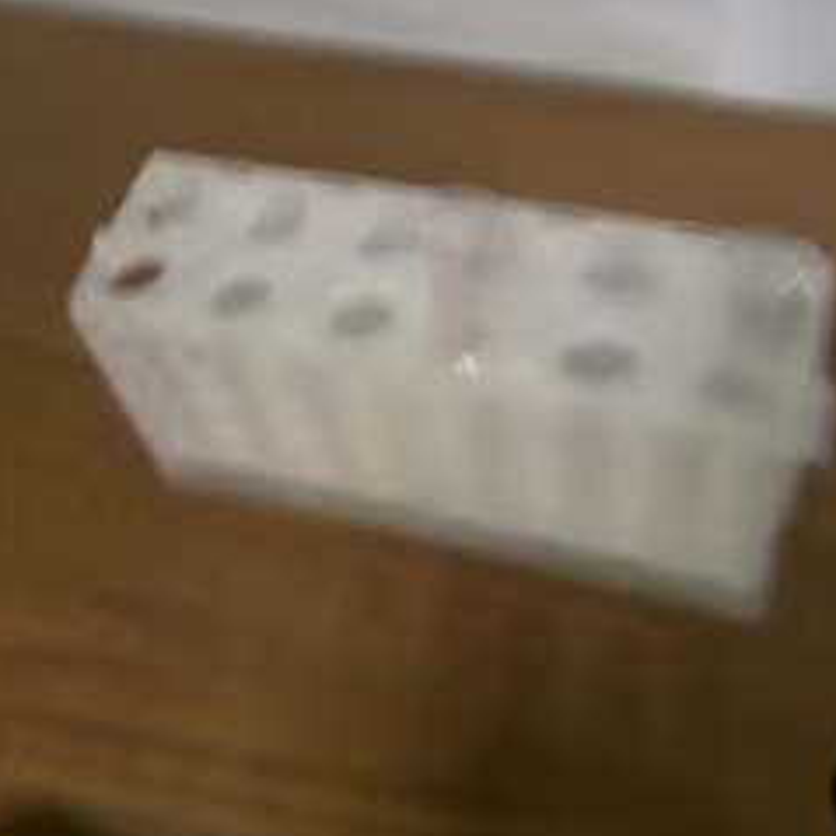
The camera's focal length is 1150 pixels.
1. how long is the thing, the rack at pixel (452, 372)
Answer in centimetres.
18.8 cm
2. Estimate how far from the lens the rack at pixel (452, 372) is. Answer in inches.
10.5 in
